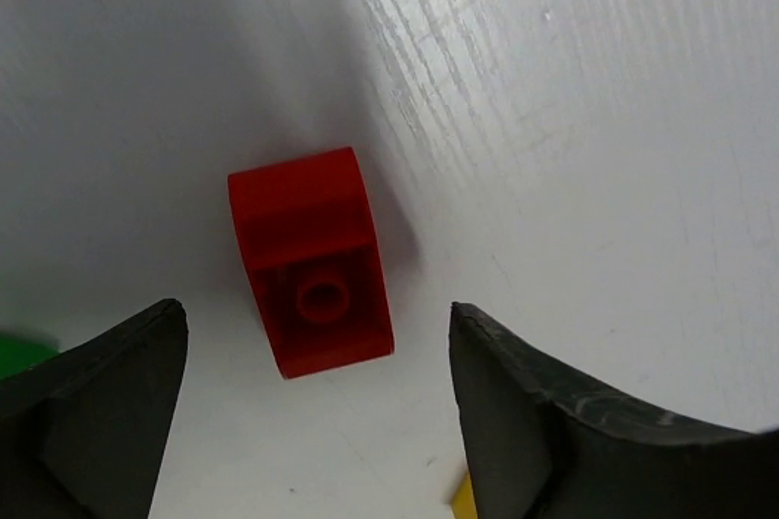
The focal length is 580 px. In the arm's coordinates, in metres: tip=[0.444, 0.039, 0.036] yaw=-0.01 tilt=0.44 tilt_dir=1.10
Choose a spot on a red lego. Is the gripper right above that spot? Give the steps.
Red lego: pixel (306, 235)
Spot straight below the gripper: (315, 314)
Gap right in the picture ≈ -0.001 m
Gap up in the picture ≈ 0.024 m
Picture right, in the arm's axes = (cos(yaw), sin(yaw)) = (cos(-0.01), sin(-0.01)) = (1.000, -0.010)
Picture up, in the arm's axes = (-sin(yaw), cos(yaw)) = (0.010, 1.000)
Move = gap right × picture right + gap up × picture up = -0.001 × (1.000, -0.010) + 0.024 × (0.010, 1.000) = (-0.001, 0.024) m
New position = tip + move = (0.444, 0.039) + (-0.001, 0.024) = (0.443, 0.063) m
Distance to move = √((-0.001)² + 0.024²) = 0.024 m
Lined up (within 0.02 m)? 0.024 ≥ 0.02, so no
